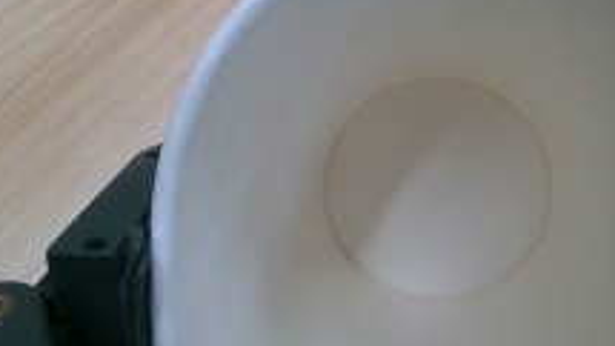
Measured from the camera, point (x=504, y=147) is 127 mm away.
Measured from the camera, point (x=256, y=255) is 97 mm away.
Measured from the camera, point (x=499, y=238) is 133 mm away.
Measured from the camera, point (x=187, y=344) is 77 mm away.
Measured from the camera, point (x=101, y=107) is 236 mm away.
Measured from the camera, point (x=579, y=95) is 93 mm away.
